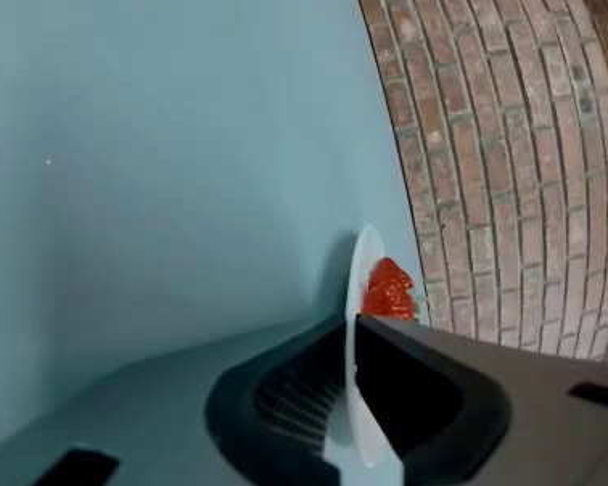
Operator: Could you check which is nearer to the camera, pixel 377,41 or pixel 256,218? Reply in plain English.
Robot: Pixel 256,218, it seems.
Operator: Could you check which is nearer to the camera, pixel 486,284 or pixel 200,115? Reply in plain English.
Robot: Pixel 200,115, it seems.
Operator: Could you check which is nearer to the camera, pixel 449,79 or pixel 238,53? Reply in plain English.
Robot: Pixel 238,53, it seems.
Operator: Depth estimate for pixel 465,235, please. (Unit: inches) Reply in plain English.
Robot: It's 18 inches away.
